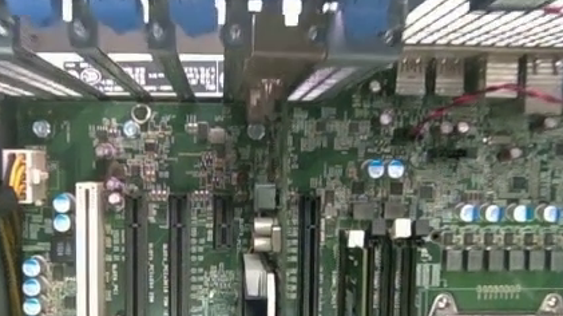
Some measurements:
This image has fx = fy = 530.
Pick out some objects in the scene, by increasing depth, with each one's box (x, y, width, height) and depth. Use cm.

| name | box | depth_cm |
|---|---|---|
| blue capacitor | [386, 158, 21, 21] | 24.2 |
| blue capacitor | [366, 159, 20, 20] | 24.3 |
| black memory slot | [213, 195, 21, 54] | 24.8 |

